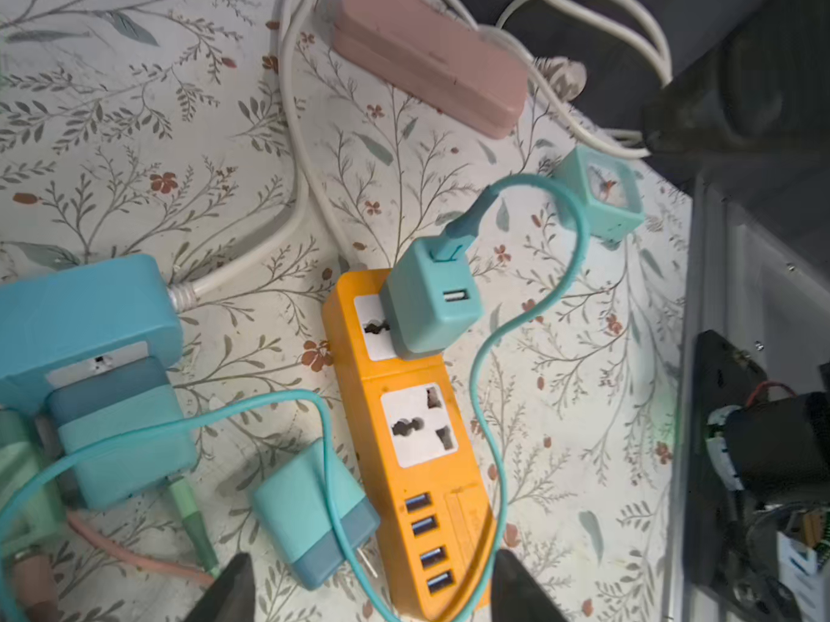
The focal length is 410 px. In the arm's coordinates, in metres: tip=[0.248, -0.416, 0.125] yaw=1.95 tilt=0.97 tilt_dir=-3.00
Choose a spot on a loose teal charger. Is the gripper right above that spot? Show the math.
Loose teal charger: at (309, 517)
Going straight down, the gripper lands at: (303, 564)
Gap right in the picture ≈ 0.000 m
Gap up in the picture ≈ 0.017 m
Picture right, in the arm's axes = (cos(yaw), sin(yaw)) = (cos(1.95), sin(1.95)) = (-0.370, 0.929)
Picture up, in the arm's axes = (-sin(yaw), cos(yaw)) = (-0.929, -0.370)
Move = gap right × picture right + gap up × picture up = 0.000 × (-0.370, 0.929) + 0.017 × (-0.929, -0.370) = (-0.016, -0.006) m
New position = tip + move = (0.248, -0.416) + (-0.016, -0.006) = (0.232, -0.422) m
Length of the move = √((-0.016)² + (-0.006)²) = 0.017 m
Lined up (within 0.02 m)? 0.017 < 0.02, so yes
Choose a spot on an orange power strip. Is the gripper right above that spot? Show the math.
Orange power strip: at (411, 442)
Going straight down, the gripper lands at: (303, 564)
Gap right in the picture ≈ 0.046 m
Gap up in the picture ≈ 0.048 m
Picture right, in the arm's axes = (cos(yaw), sin(yaw)) = (cos(1.95), sin(1.95)) = (-0.370, 0.929)
Picture up, in the arm's axes = (-sin(yaw), cos(yaw)) = (-0.929, -0.370)
Move = gap right × picture right + gap up × picture up = 0.046 × (-0.370, 0.929) + 0.048 × (-0.929, -0.370) = (-0.062, 0.025) m
New position = tip + move = (0.248, -0.416) + (-0.062, 0.025) = (0.186, -0.391) m
Length of the move = √((-0.062)² + 0.025²) = 0.067 m
Lined up (within 0.02 m)? 0.067 ≥ 0.02, so no
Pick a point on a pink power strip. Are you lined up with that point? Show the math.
Pink power strip: at (424, 55)
Going straight down, the gripper lands at: (303, 564)
Gap right in the picture ≈ 0.065 m
Gap up in the picture ≈ 0.323 m
Picture right, in the arm's axes = (cos(yaw), sin(yaw)) = (cos(1.95), sin(1.95)) = (-0.370, 0.929)
Picture up, in the arm's axes = (-sin(yaw), cos(yaw)) = (-0.929, -0.370)
Move = gap right × picture right + gap up × picture up = 0.065 × (-0.370, 0.929) + 0.323 × (-0.929, -0.370) = (-0.324, -0.059) m
New position = tip + move = (0.248, -0.416) + (-0.324, -0.059) = (-0.076, -0.475) m
Length of the move = √((-0.324)² + (-0.059)²) = 0.329 m
Lined up (within 0.02 m)? 0.329 ≥ 0.02, so no
